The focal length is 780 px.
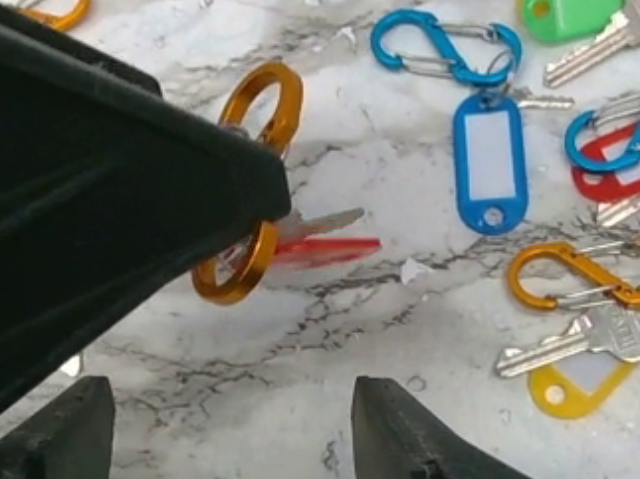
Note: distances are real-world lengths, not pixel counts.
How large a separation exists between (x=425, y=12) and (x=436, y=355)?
11.8 cm

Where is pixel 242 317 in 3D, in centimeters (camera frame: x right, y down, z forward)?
(-2.7, 2.7, 26.4)

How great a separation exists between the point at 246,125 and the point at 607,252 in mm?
129

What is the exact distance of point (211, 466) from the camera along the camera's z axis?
252mm

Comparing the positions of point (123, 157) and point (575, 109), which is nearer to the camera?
point (123, 157)

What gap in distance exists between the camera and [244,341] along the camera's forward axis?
0.26 metres

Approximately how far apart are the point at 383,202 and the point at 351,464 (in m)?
0.09

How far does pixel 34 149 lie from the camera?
0.11 m

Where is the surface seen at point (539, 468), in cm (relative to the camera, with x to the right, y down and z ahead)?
(6.6, 6.9, 23.5)

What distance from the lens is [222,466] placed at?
0.25 m

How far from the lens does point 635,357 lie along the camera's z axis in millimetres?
238

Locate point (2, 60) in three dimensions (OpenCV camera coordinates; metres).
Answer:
(-0.041, -0.023, 0.101)

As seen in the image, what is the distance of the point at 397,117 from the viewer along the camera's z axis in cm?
27.4

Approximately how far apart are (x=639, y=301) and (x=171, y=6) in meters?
0.20

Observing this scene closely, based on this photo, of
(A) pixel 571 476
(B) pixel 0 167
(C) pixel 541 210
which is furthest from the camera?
(C) pixel 541 210

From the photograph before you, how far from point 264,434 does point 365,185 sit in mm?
91

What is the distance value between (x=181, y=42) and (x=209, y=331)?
11.2 centimetres

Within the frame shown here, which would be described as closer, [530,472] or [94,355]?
[530,472]

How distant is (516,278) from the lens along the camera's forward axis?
24.6 centimetres

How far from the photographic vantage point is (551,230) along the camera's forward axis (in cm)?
25.4

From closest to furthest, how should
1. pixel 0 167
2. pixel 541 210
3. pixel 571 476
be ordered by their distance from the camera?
pixel 0 167
pixel 571 476
pixel 541 210

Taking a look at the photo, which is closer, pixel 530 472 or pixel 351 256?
pixel 530 472

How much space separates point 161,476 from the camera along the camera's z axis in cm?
25.4
